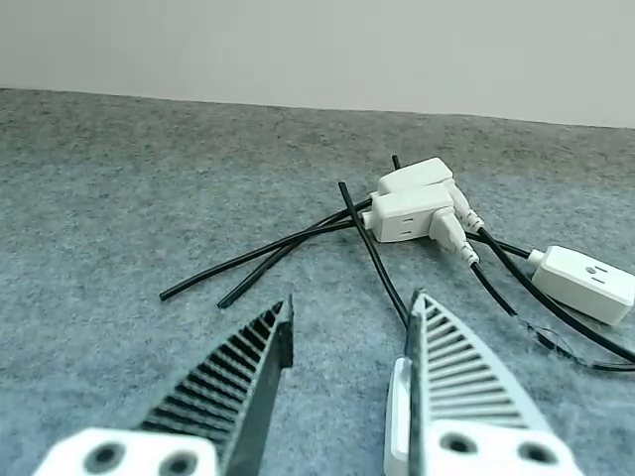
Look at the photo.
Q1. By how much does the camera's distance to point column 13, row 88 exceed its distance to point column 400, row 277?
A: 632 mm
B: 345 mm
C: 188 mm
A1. C

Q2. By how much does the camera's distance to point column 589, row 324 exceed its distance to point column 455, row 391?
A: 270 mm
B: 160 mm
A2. B

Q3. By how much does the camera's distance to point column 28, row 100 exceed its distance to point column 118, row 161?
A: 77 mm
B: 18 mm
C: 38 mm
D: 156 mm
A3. A

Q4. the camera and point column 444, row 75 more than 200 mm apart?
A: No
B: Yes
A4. B

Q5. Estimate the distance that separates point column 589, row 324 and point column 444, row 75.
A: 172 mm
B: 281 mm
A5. B

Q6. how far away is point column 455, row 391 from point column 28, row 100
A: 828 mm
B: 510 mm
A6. B

